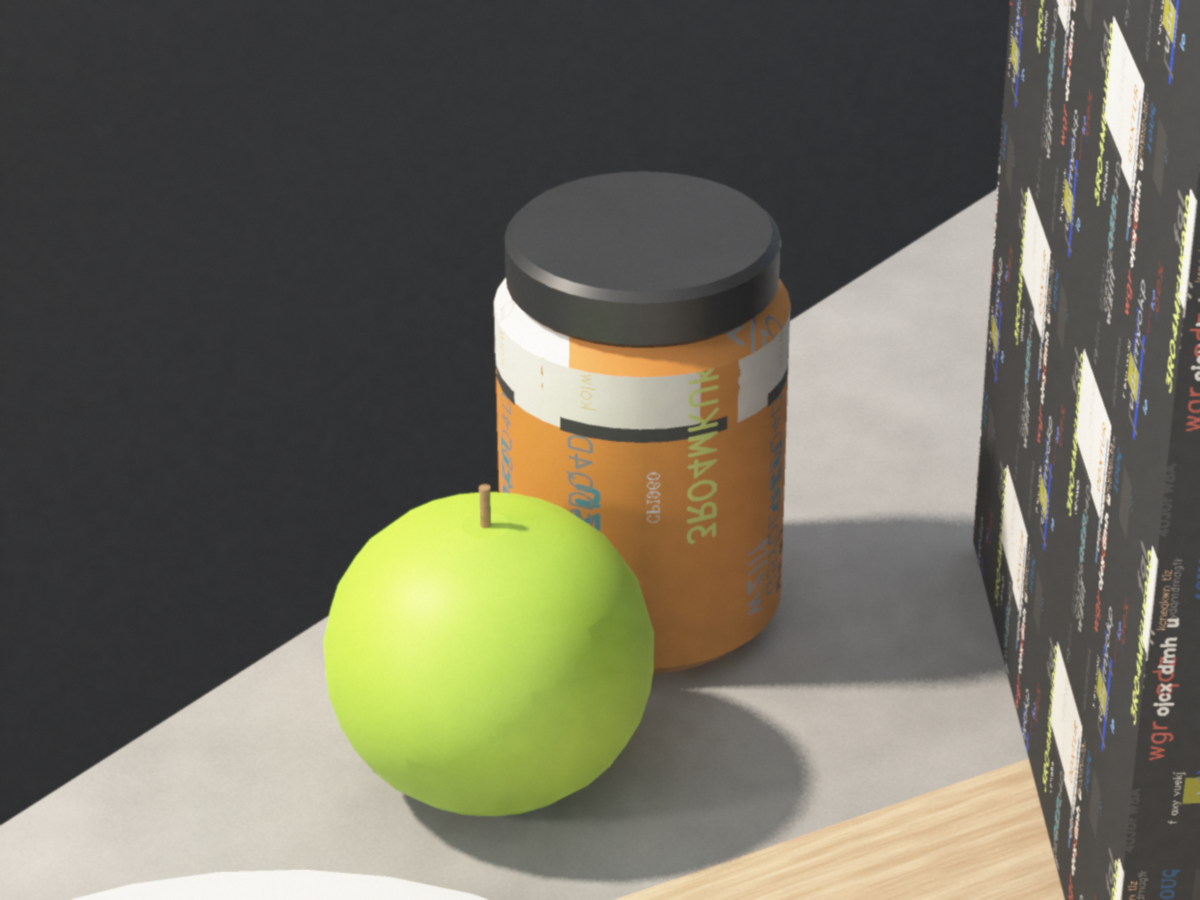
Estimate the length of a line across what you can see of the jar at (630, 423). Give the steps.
True span ~ 7.0 cm
Endpoints: (498, 423), (786, 423)
Apparent span = 786 - 498 = 288 px
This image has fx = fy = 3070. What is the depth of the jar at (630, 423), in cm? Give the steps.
Distance from the camera = focal length * true span / apparent span = 3070 * 7.0 / 288 = 74.6 cm
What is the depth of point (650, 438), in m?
0.72
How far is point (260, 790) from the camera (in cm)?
72.7
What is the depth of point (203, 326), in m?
1.07
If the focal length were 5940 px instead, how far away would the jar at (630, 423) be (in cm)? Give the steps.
Distance from the camera = focal length * true span / apparent span = 5940 * 7.0 / 288 = 144.4 cm
